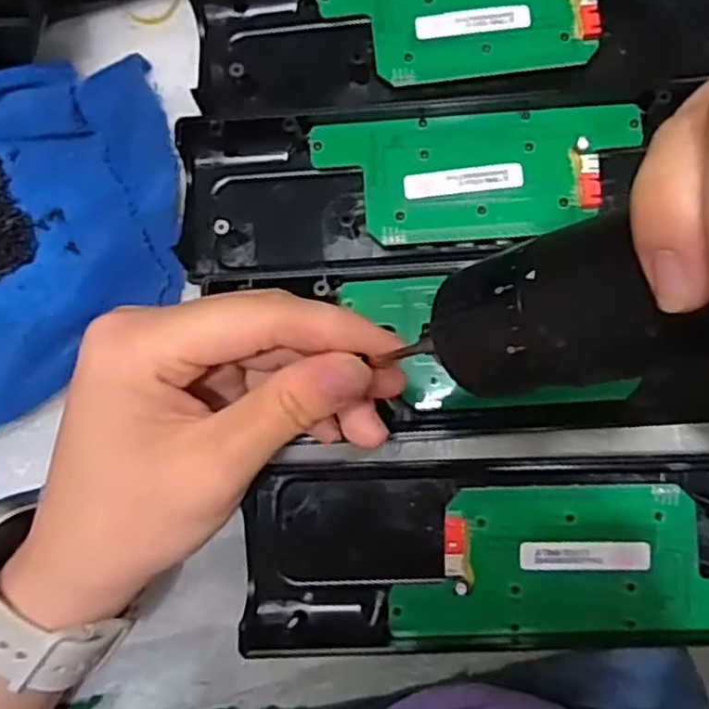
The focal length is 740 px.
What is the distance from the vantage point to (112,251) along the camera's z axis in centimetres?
31.4

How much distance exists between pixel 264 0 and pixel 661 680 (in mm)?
447

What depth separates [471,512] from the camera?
0.281m

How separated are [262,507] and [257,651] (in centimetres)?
5.2

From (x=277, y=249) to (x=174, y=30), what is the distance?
114 mm

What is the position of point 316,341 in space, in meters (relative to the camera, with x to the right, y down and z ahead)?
(-0.009, -0.005, 0.218)

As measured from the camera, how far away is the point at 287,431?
227 millimetres

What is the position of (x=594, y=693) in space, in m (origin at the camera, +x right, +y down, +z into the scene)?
(0.143, 0.197, 0.426)

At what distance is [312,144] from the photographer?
0.311 metres

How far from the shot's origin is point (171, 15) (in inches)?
13.31

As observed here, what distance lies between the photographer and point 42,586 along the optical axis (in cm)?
22.9

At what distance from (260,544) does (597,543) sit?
0.425ft

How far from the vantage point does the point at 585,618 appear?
0.904ft

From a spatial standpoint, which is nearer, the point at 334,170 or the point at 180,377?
the point at 180,377

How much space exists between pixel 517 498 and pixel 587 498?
0.027m

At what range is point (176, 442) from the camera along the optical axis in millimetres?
216

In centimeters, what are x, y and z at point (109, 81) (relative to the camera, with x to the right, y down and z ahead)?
(-10.3, -11.9, 32.6)

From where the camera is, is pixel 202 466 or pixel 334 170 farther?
pixel 334 170

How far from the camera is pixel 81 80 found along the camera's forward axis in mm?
324

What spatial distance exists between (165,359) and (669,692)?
1.341ft
